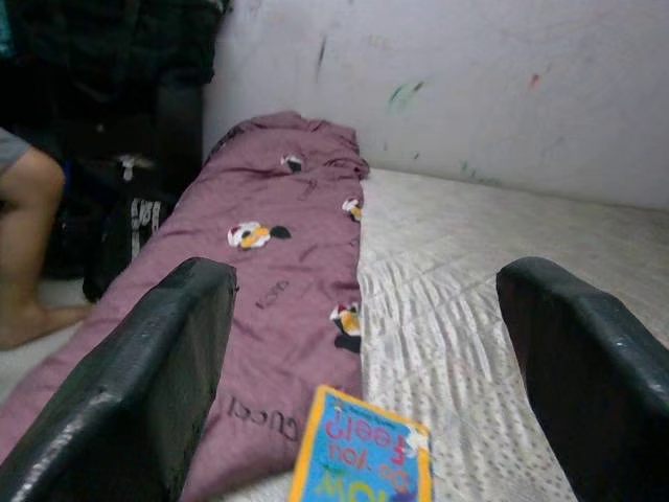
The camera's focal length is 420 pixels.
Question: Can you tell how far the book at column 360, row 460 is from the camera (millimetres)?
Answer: 486 millimetres

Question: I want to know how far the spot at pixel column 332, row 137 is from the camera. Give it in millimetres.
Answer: 1419 millimetres

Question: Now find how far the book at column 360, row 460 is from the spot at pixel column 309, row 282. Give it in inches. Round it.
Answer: 14 inches

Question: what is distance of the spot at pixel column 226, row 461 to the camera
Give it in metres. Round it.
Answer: 0.44 metres

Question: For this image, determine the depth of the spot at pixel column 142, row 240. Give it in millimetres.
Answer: 1235 millimetres

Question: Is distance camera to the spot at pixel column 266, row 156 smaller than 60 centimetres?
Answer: No

